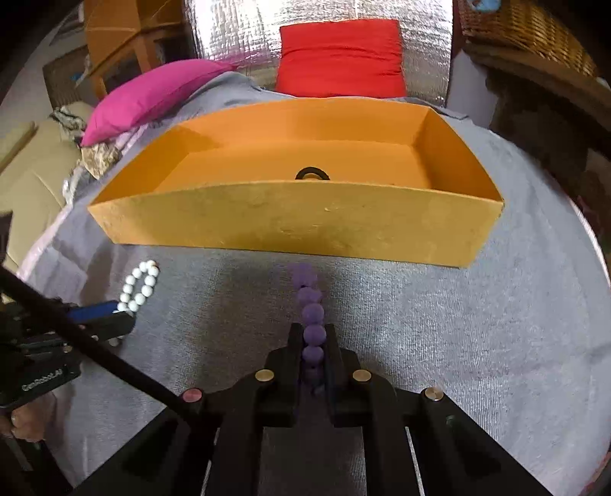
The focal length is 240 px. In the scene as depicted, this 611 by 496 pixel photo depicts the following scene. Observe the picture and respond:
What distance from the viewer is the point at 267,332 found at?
0.134 metres

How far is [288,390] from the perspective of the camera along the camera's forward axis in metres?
0.073

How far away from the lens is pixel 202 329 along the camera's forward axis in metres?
0.138

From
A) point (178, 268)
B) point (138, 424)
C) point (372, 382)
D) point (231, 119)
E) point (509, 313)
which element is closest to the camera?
point (372, 382)

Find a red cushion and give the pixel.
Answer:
[339,57]

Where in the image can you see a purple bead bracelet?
(311, 309)

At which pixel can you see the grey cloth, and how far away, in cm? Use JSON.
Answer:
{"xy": [458, 343], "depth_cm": 11.7}

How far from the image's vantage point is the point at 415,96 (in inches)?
25.06

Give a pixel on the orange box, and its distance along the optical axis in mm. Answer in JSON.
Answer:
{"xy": [298, 225], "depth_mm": 141}

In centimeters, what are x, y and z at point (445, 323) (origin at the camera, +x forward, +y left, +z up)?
(12.6, -8.5, -3.4)

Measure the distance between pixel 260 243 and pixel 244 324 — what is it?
0.190ft

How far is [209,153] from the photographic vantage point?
29.9 cm

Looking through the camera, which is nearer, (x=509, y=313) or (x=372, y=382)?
(x=372, y=382)

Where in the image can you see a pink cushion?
(152, 95)

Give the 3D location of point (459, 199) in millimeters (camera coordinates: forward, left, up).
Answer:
(100, -78, 36)

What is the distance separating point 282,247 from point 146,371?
0.133m

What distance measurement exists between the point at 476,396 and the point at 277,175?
0.254 m

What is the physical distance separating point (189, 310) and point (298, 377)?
0.348 feet

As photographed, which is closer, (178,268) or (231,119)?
(178,268)

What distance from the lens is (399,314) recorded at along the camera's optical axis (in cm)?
13.3

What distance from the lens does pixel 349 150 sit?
25.1cm

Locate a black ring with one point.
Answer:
(312,174)

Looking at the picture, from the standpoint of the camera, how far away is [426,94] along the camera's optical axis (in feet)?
2.010
